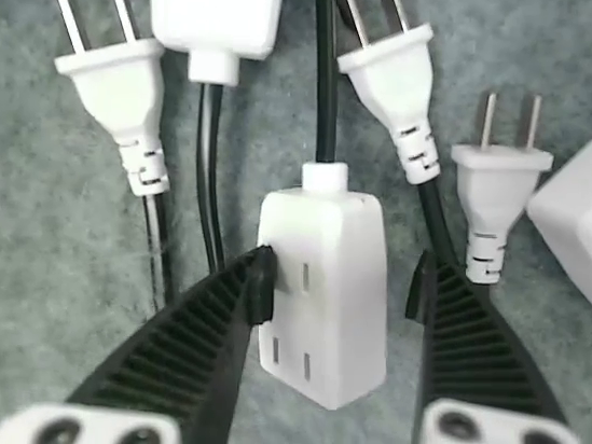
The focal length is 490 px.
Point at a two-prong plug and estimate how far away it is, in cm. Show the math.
Pixel: (389, 71)
Edge pixels: (351, 81), (432, 77)
Span in the image = √((432 - 351)² + (81 - 77)²) = 81 px
True span ≈ 2.1 cm
Distance from the camera = focal length · true span / span in the image = 490 · 2.1 / 81 = 12.7 cm
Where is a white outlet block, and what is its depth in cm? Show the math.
Pixel: (321, 344)
Edge pixels: (322, 164), (322, 405)
Span in the image = 405 - 164 = 241 px
True span ≈ 6.1 cm
Distance from the camera = focal length · true span / span in the image = 490 · 6.1 / 241 = 12.4 cm
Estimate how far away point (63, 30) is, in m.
0.15
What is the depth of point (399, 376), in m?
0.15
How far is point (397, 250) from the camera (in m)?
0.15
